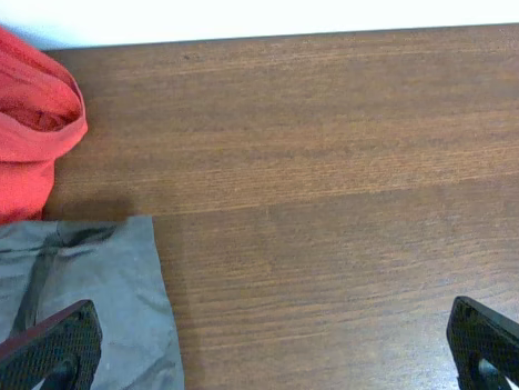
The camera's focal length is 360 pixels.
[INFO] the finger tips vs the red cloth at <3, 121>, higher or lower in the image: Lower
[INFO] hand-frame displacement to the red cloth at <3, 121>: Left by 19 centimeters, up by 1 centimeter and forward by 17 centimeters
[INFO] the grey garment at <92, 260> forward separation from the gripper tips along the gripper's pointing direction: 12 centimeters
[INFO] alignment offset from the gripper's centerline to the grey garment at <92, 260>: Left by 12 centimeters, down by 7 centimeters
